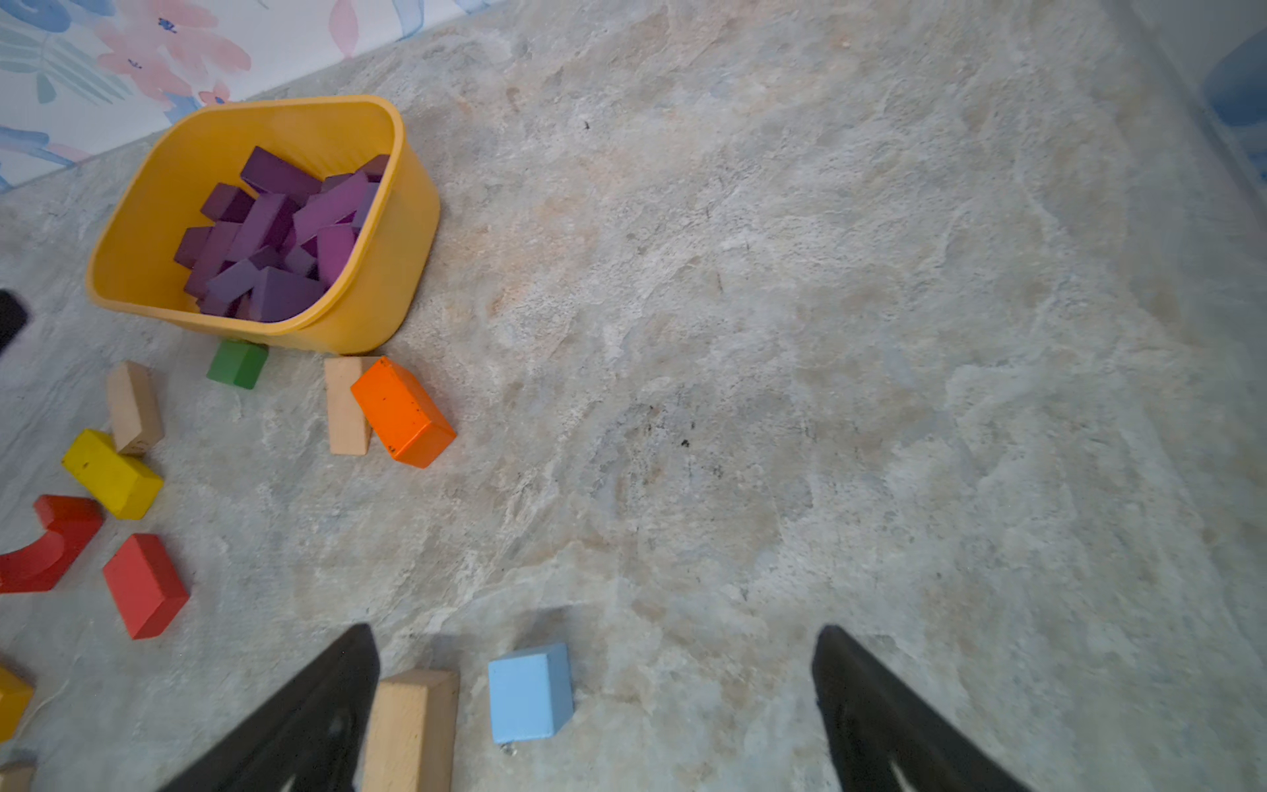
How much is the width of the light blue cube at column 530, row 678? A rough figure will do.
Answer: 4 centimeters
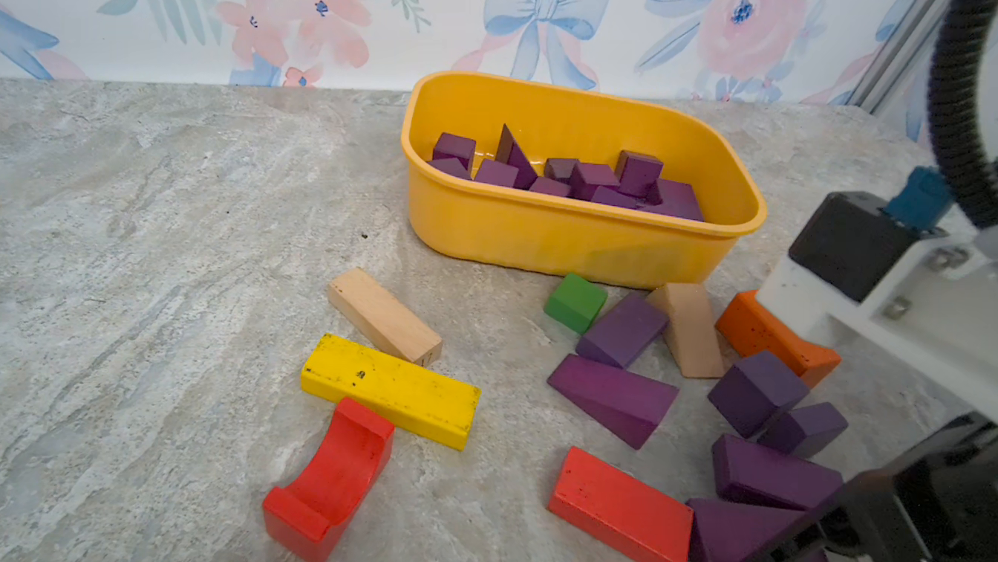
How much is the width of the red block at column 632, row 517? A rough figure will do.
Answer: 3 centimeters
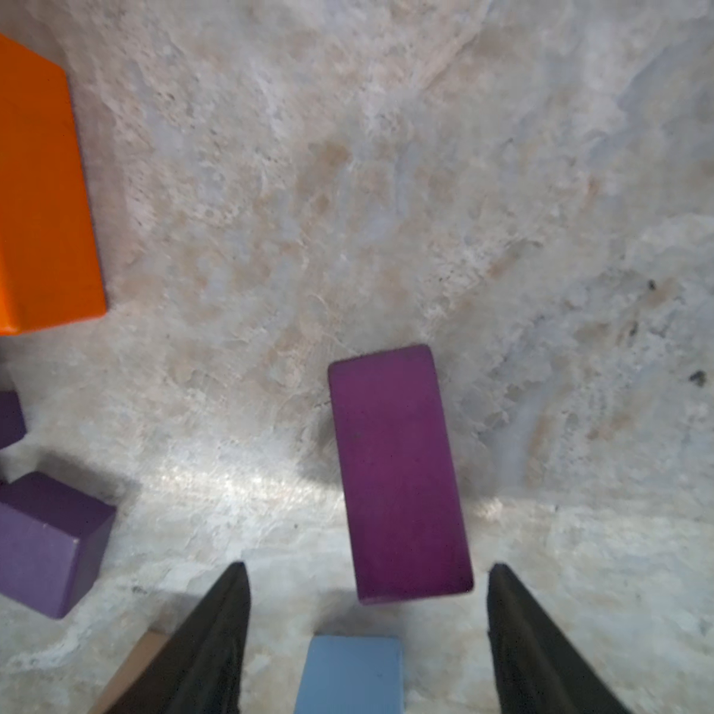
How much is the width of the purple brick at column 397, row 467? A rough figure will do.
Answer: 3 centimeters
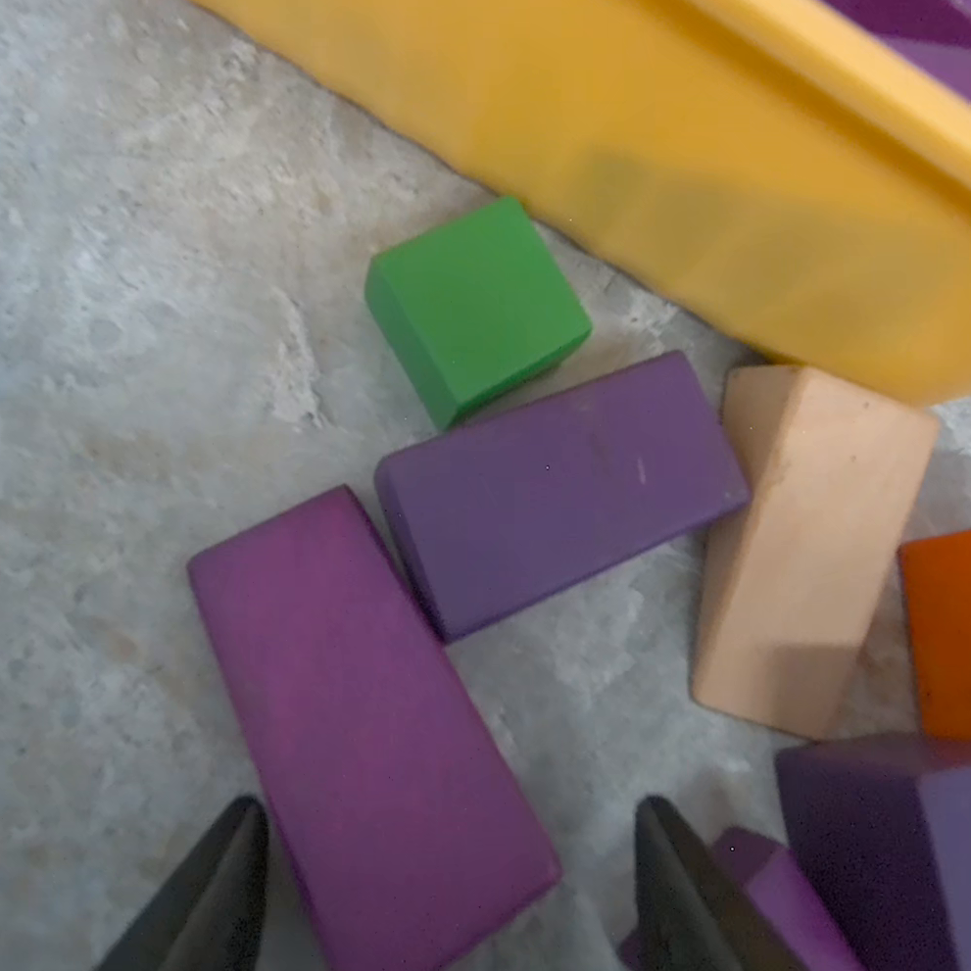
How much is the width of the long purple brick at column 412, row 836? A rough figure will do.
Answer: 3 centimeters
